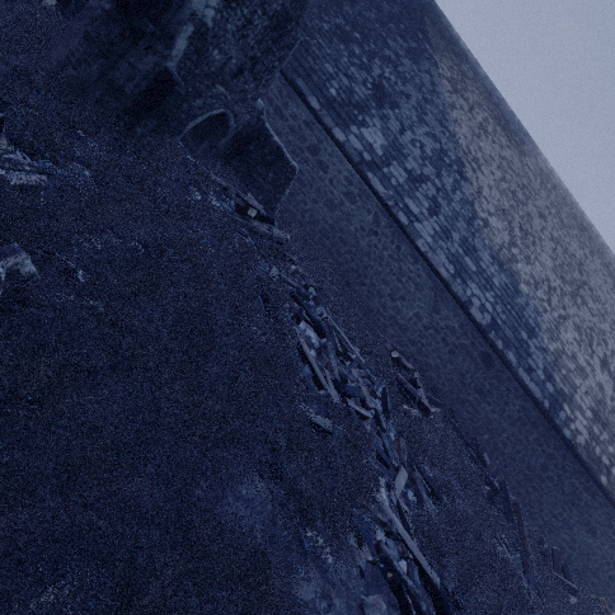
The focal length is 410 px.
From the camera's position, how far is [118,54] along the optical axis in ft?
16.9

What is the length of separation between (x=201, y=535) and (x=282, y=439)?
1.50m

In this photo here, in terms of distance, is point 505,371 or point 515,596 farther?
point 505,371

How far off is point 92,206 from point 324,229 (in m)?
8.74

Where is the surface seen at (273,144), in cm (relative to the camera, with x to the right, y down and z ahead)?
(-80, -395, 962)

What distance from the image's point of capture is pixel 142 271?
4123mm

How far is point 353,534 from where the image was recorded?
506 cm

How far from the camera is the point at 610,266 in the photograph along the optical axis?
17047mm

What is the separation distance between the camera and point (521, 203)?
14.9m

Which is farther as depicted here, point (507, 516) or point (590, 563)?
point (590, 563)

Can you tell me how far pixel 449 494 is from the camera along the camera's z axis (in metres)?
8.31

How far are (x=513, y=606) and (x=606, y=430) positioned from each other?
9.16 m

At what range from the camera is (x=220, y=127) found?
8793mm

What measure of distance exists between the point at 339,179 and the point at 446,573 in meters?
9.74

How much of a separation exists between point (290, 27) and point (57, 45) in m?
3.69

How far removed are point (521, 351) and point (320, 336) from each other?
25.9 feet

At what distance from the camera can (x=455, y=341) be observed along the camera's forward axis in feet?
41.7

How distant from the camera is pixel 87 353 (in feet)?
10.2

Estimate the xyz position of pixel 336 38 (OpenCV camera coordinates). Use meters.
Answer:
(0.92, -8.55, 12.48)

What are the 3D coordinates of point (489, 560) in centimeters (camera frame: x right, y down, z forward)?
(351, 484, 798)

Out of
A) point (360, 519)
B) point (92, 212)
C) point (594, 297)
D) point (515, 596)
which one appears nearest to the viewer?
point (92, 212)

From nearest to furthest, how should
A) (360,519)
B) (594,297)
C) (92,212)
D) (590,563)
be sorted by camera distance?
(92,212)
(360,519)
(590,563)
(594,297)

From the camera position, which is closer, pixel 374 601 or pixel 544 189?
pixel 374 601
